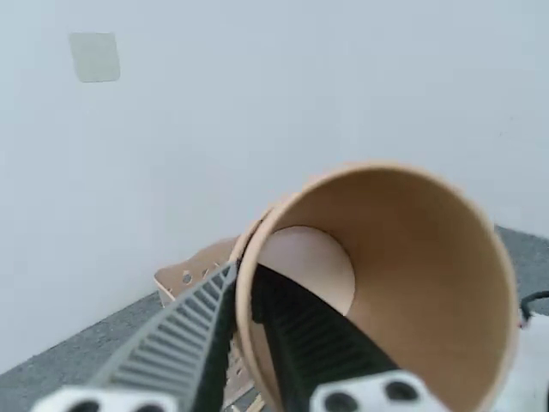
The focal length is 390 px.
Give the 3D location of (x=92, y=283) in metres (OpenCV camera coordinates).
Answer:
(-0.262, 0.112, 0.565)

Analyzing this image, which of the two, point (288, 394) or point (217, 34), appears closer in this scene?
point (288, 394)

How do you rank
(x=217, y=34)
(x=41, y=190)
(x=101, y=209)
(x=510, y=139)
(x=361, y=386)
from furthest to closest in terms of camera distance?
(x=510, y=139), (x=217, y=34), (x=101, y=209), (x=41, y=190), (x=361, y=386)

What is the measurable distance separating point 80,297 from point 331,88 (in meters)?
0.615

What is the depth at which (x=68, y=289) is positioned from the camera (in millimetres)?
543

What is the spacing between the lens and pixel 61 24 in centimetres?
46.4

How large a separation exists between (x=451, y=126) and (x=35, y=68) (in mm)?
679

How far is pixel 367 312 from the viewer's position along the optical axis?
17.3 cm

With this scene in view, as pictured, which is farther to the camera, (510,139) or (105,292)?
(510,139)

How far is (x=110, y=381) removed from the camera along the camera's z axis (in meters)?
0.080

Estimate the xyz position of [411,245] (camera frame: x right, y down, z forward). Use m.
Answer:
(0.054, 0.015, 0.150)

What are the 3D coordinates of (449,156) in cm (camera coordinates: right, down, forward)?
(34.7, -9.8, 76.2)

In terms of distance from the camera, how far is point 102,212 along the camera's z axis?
551 mm

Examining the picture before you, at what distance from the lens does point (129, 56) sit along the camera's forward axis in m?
0.527

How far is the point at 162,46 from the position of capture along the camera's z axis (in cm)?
55.5

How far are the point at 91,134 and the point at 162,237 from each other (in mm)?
193

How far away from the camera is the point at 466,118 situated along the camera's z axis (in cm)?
71.3

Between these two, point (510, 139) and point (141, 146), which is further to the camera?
point (510, 139)

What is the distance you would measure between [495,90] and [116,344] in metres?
0.723

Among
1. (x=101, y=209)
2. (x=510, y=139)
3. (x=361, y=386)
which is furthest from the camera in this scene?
(x=510, y=139)

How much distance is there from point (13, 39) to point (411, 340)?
1.670 feet

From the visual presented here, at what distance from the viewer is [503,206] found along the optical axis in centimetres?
72.9

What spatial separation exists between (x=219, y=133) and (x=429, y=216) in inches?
21.88
